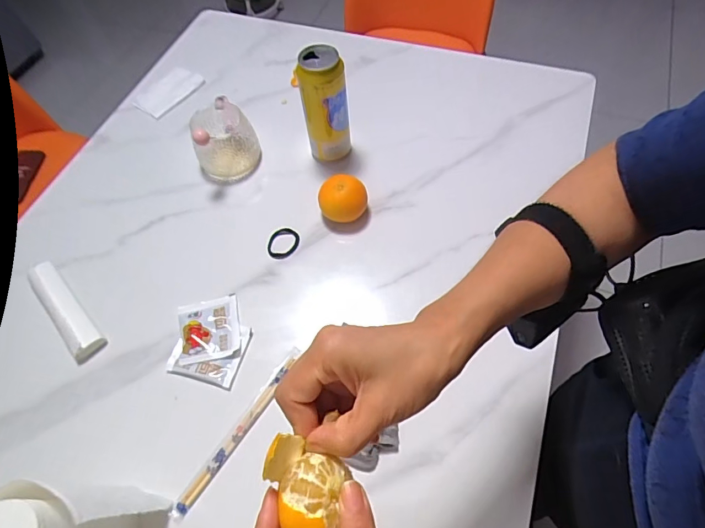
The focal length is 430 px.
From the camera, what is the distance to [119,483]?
0.476m

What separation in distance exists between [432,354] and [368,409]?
49 millimetres

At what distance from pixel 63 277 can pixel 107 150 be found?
26.8cm

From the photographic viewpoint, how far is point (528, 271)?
282 millimetres

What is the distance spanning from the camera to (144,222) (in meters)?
0.675

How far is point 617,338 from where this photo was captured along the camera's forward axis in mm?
340

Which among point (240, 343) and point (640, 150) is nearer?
point (640, 150)

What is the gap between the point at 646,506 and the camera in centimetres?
26.3

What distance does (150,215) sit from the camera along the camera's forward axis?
0.676 metres

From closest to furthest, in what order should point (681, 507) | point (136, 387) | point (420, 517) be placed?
point (681, 507), point (420, 517), point (136, 387)

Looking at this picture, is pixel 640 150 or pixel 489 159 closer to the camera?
pixel 640 150

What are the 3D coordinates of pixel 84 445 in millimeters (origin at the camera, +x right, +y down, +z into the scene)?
(-306, 207, 496)

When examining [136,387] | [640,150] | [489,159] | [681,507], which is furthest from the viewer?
[489,159]

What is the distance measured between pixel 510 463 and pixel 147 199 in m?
0.630

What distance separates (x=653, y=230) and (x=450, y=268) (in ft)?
0.939

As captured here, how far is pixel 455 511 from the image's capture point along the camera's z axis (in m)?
0.455

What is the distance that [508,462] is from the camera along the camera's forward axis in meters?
0.468

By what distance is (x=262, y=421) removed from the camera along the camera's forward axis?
0.499 metres

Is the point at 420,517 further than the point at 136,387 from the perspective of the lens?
No

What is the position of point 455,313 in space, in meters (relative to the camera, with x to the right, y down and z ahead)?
(0.065, 0.031, 0.273)

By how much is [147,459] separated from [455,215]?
51.6 cm

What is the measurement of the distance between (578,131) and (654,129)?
1.580ft

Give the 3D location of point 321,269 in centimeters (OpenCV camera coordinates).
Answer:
(-4.3, 0.8, 60.6)
